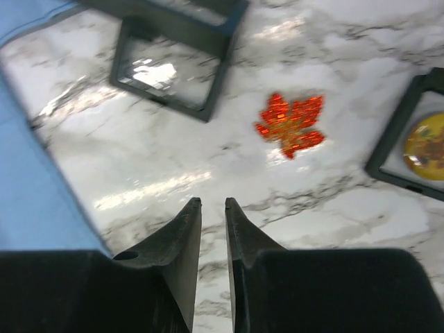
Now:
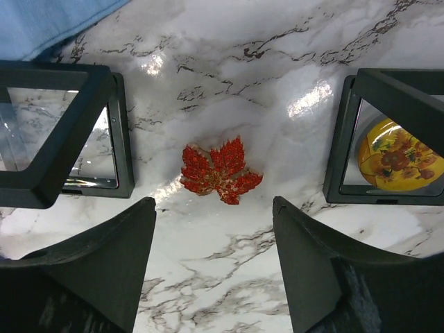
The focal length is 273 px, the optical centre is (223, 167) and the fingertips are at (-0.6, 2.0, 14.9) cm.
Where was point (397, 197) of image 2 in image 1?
[423, 187]
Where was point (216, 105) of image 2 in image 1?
[308, 67]
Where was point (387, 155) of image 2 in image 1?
[429, 144]
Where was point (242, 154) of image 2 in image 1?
[317, 112]
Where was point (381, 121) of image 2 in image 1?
[435, 115]
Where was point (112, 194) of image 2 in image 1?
[193, 115]
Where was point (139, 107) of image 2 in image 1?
[247, 48]
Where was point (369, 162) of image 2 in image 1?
[414, 147]
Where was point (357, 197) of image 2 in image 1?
[392, 178]
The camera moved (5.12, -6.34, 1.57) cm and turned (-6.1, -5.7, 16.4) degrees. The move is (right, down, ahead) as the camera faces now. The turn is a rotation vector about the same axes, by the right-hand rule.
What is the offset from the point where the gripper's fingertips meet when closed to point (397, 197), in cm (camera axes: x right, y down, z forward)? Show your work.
Same point in image 1: (423, 187)
Lens distortion: small
Corrected for the turn = (423, 187) rotated by (6.1, 5.7, -16.4) degrees = (463, 92)
Disparity in y = 92 − 197 = -105 px
Pixels from centre = 92 − 167 = -75 px
Depth = (focal length × move down − pixels from centre × move ahead) ÷ disparity = (273 × (-6.34) − (-75) × 1.57) ÷ (-105) = (-1730.82 − (-117.75)) ÷ (-105) = -1613.07 ÷ (-105) = 15.4 cm
Right of the camera ≈ 10.0 cm
Down from the camera ≈ 1.7 cm
From the fingertips = (right, down, depth) − fingertips = (10.0, 1.7, 15.4) − (-0.6, 2.0, 14.9) = (10.6, -0.3, 0.5) cm
Between the fingers? no
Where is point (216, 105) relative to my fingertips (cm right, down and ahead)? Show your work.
Same point in image 1: (308, 67)
Lens distortion: small
Corrected for the turn = (308, 67) rotated by (6.1, 5.7, -16.4) degrees = (304, 3)
Disparity in y = 3 − 105 = -102 px
Pixels from centre = 3 − 167 = -164 px
Depth = (focal length × move down − pixels from centre × move ahead) ÷ disparity = (273 × (-6.34) − (-164) × 1.57) ÷ (-102) = (-1730.82 − (-257.48)) ÷ (-102) = -1473.34 ÷ (-102) = 14.4 cm
Right of the camera = (x − centre x) × depth ÷ focal length = (216 − 223) × 14.4 ÷ 273 = -0.4 cm
Down from the camera = (y − centre y) × depth ÷ focal length = (105 − 167) × 14.4 ÷ 273 = -3.3 cm
From the fingertips = (right, down, depth) − fingertips = (-0.4, -3.3, 14.4) − (-0.6, 2.0, 14.9) = (0.2, -5.3, -0.5) cm
Between the fingers? no
